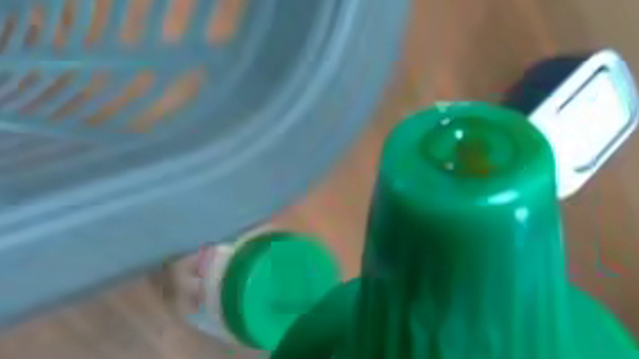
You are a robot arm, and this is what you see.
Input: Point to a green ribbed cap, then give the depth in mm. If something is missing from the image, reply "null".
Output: <457, 339>, 65mm
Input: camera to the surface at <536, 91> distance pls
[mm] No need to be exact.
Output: 609
